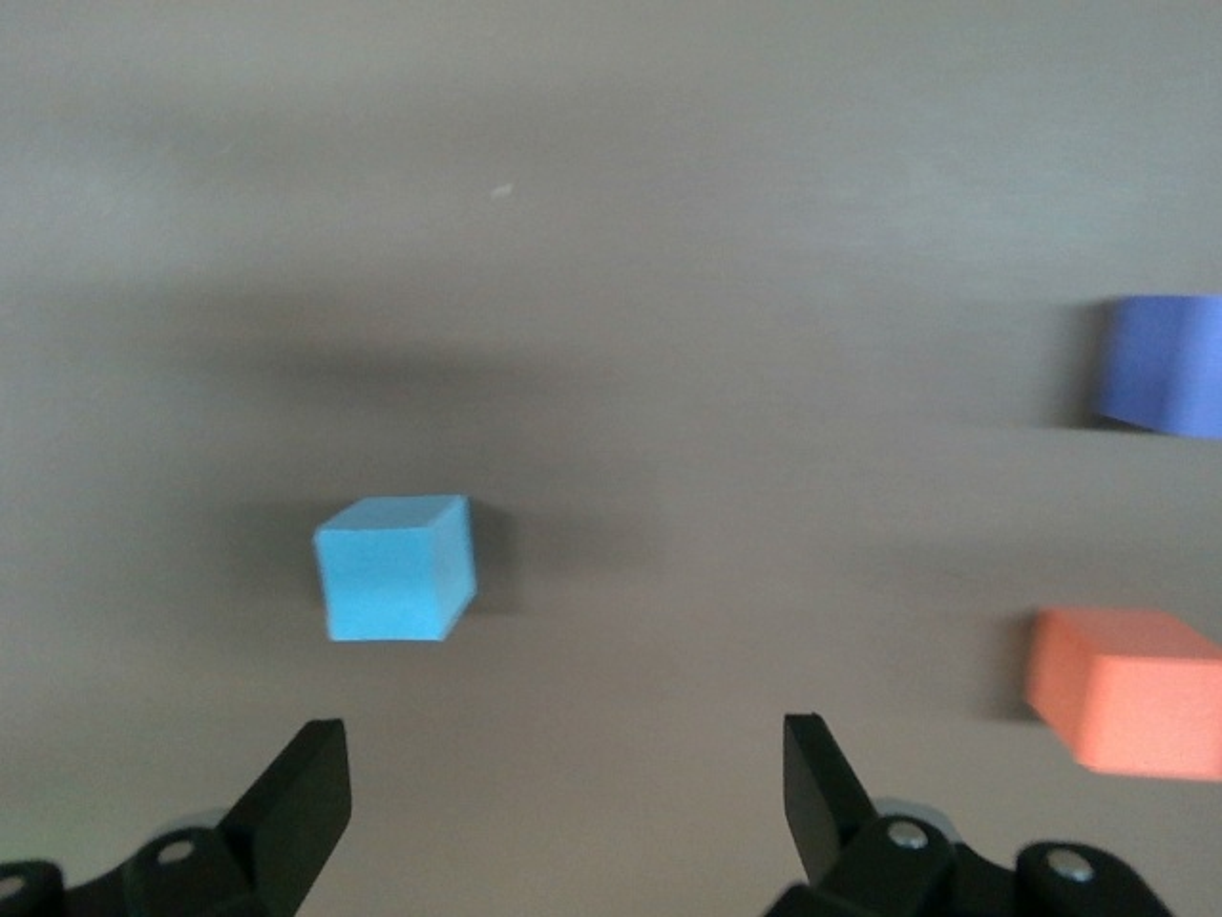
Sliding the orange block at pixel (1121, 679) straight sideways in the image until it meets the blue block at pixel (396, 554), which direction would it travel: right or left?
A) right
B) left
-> B
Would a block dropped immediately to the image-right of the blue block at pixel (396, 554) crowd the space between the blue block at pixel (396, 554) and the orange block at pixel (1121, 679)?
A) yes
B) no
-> A
